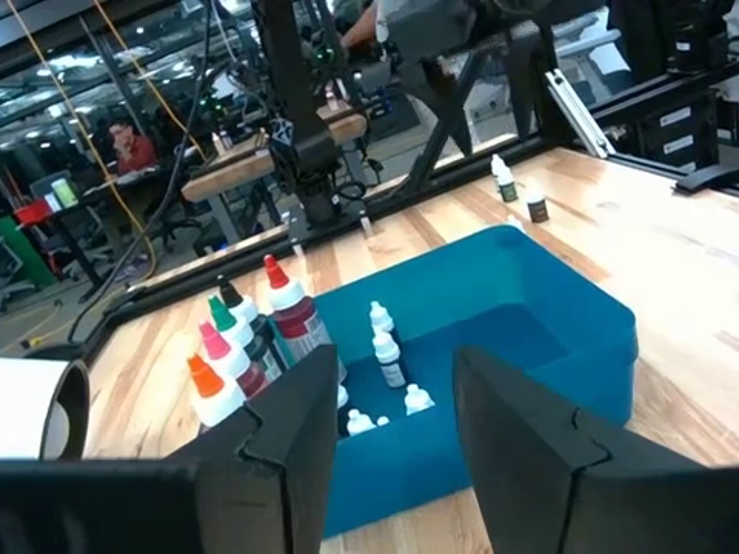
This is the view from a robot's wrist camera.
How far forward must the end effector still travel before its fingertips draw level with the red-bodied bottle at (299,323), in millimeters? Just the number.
255

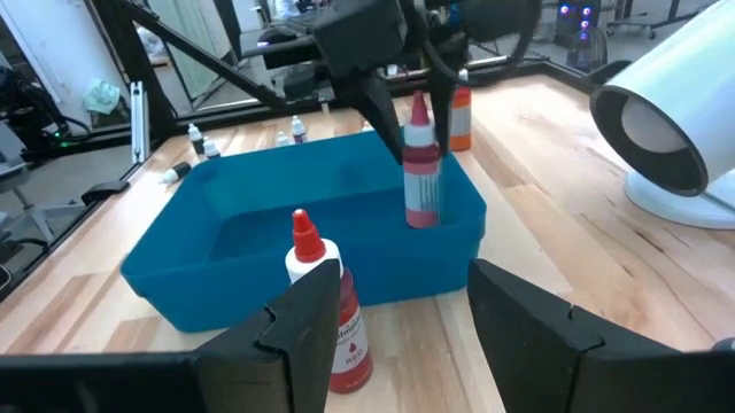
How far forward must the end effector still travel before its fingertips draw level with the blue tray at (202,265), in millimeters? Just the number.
122

